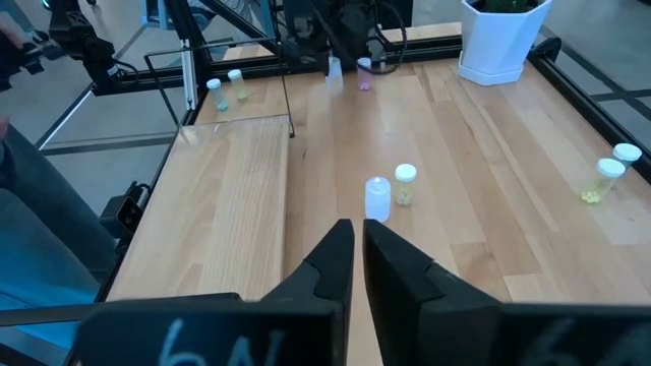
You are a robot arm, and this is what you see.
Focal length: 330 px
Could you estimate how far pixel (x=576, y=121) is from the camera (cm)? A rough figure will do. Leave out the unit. 55
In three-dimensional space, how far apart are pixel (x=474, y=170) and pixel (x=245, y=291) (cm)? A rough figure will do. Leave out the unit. 37
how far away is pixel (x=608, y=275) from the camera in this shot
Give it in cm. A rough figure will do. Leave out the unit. 37
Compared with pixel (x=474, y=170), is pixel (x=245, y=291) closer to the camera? Yes
